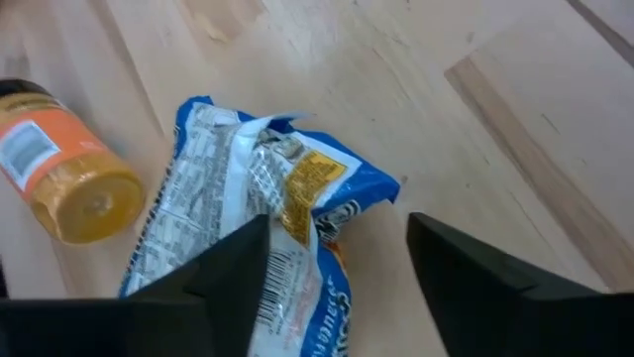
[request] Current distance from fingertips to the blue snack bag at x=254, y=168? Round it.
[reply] Roughly 4 cm
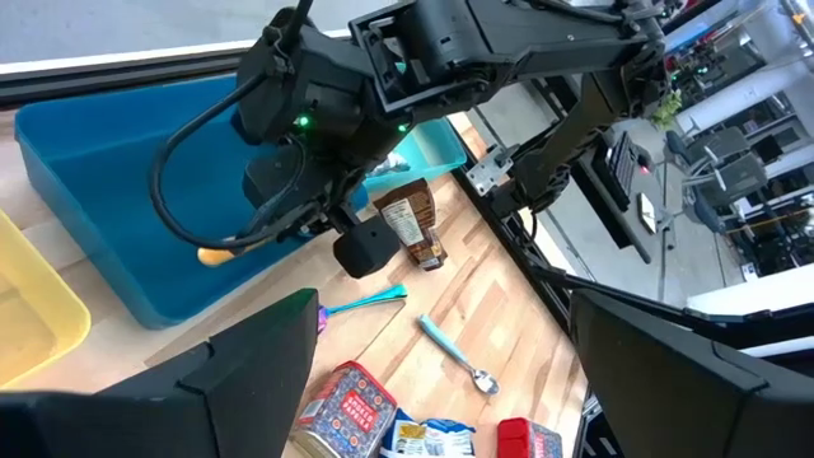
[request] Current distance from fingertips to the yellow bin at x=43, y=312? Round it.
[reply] Roughly 33 cm
